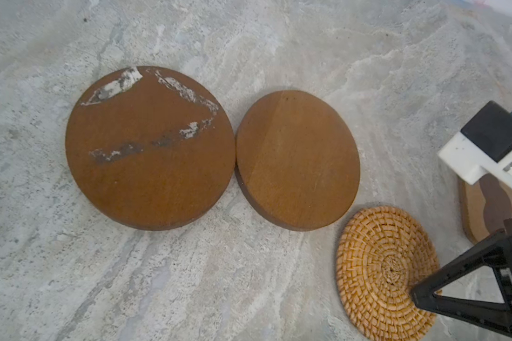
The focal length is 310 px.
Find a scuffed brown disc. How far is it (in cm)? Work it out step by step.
Pixel: (149, 143)
Edge pixels: (150, 66), (150, 229)
Span in the image = 229 − 66 = 163 px
Physical span ≈ 11.0 cm
Depth = focal length × physical span / span in the image = 310 × 11.0 / 163 = 20.9 cm
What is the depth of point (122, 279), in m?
0.20
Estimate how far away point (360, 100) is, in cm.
30.0
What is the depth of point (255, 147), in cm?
23.9
